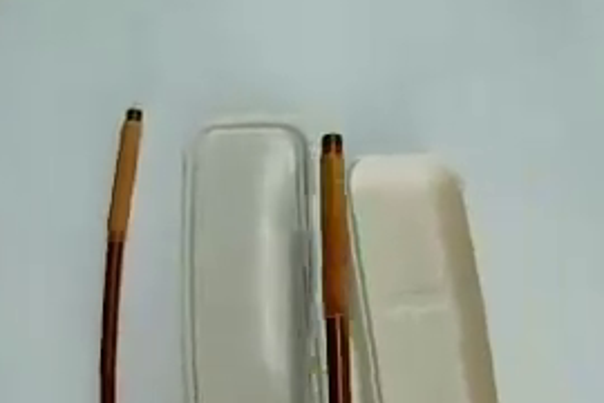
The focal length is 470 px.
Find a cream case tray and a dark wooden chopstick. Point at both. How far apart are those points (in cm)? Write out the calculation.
Cream case tray: pixel (437, 323), depth: about 20.1 cm
Dark wooden chopstick: pixel (332, 289), depth: about 13.2 cm
Offset across the image: about 5.0 cm
Depth offset = 20.1 - 13.2 = 6.9 cm
Total distance = sqrt(offset across the image^2 + depth offset^2) = sqrt(5.0^2 + 6.9^2) = 8.5 cm
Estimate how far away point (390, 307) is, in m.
0.200
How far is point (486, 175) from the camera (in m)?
0.236
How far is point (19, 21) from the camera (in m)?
0.211
